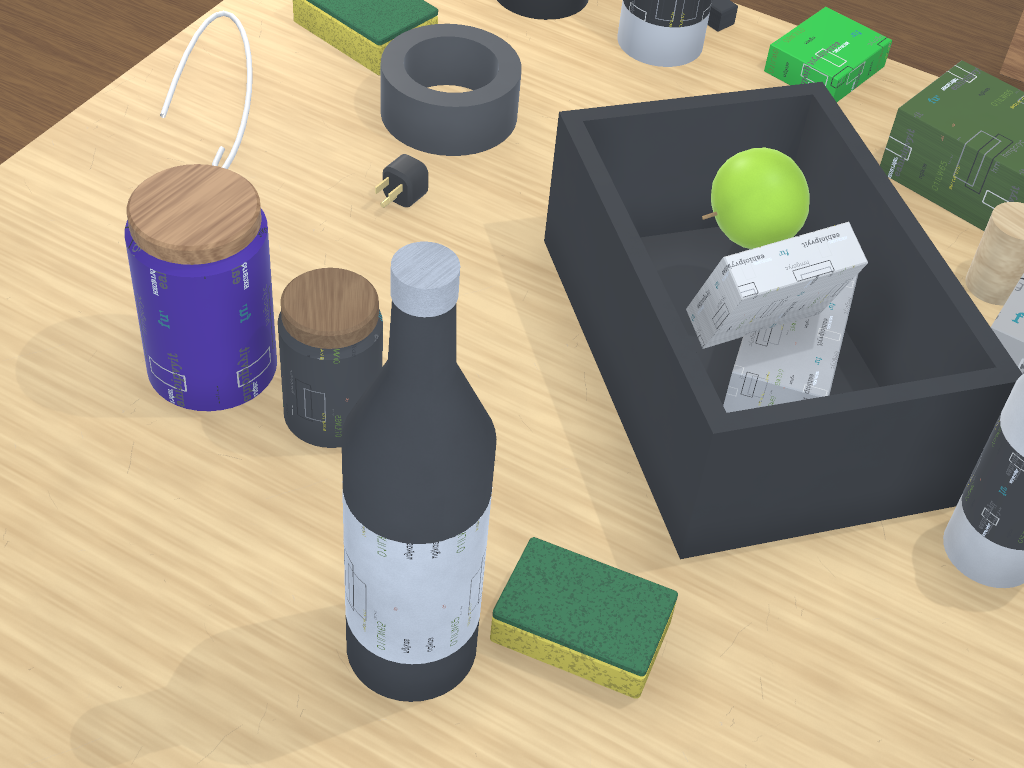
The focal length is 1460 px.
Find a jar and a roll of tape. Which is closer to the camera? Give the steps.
Jar: pixel (327, 350), depth ≈ 87.8 cm
Roll of tape: pixel (448, 112), depth ≈ 112.6 cm
Compare the depths: 87.8 < 112.6
Answer: jar
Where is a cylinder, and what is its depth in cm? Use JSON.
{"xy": [999, 255], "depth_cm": 105.4}
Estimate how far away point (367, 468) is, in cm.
69.0
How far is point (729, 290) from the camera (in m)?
0.863
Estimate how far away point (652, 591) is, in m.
0.850
